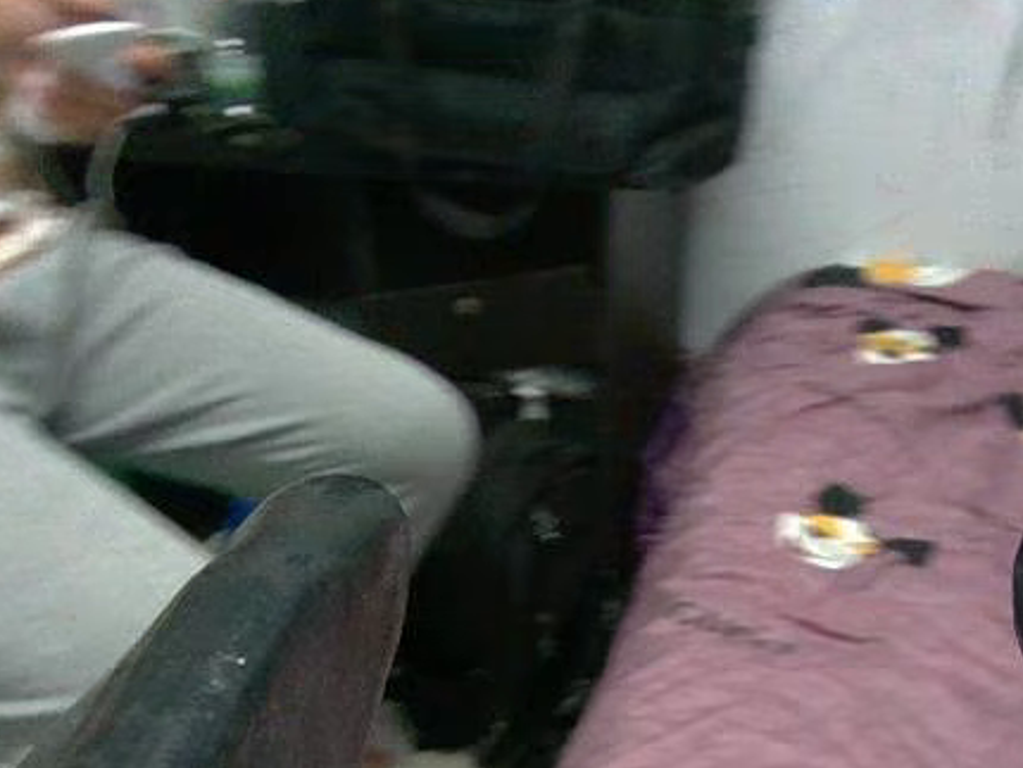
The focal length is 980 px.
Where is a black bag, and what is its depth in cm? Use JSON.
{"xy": [534, 48], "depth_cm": 90.3}
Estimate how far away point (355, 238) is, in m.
1.04
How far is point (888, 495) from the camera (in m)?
0.86
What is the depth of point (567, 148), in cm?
92.2
